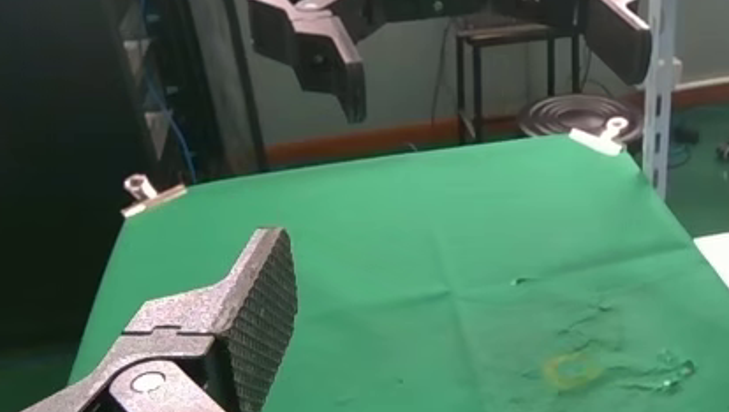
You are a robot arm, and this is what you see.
Question: Identify whichever of the spot at pixel [698, 368] and the spot at pixel [719, 192] lies farther from the camera.
Answer: spot at pixel [719, 192]

Question: Judging by depth only, is the spot at pixel [23, 108] nearer to the viewer than the spot at pixel [710, 342]? Answer yes or no.
Answer: no

Question: Which is the more distant of the spot at pixel [684, 321] and the spot at pixel [53, 363]?
Answer: spot at pixel [53, 363]

Question: how far is the spot at pixel [684, 321] from the spot at pixel [23, 108] in real life
Measure in feet. Digits only.
Answer: 4.7

Question: Next, the distance between the spot at pixel [710, 342] and the spot at pixel [53, 363]. Measure in feet. Digits only.
Answer: 5.5

Question: Q: distance between the spot at pixel [719, 192] and the spot at pixel [698, 368]? Measure in feet. Digits only.
Answer: 4.8

